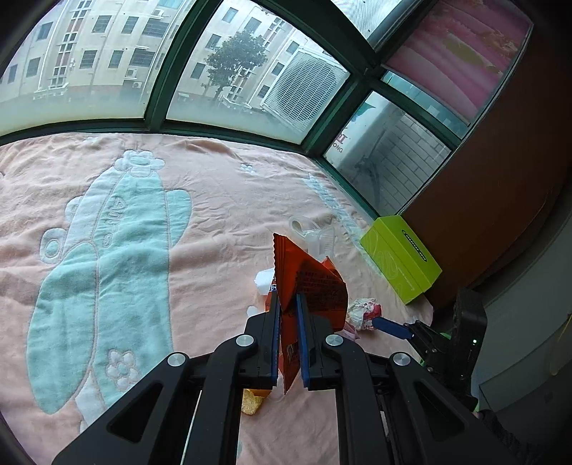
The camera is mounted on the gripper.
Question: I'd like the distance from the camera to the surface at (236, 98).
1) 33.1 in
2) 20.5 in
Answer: 2) 20.5 in

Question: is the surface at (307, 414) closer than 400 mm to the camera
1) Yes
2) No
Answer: 1) Yes

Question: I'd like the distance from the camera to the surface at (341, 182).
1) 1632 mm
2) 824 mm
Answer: 2) 824 mm

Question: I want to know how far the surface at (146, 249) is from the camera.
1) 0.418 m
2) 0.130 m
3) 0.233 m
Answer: 3) 0.233 m

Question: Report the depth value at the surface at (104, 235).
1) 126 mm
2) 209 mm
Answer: 2) 209 mm

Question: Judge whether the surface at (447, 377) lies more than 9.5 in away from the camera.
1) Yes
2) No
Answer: 2) No

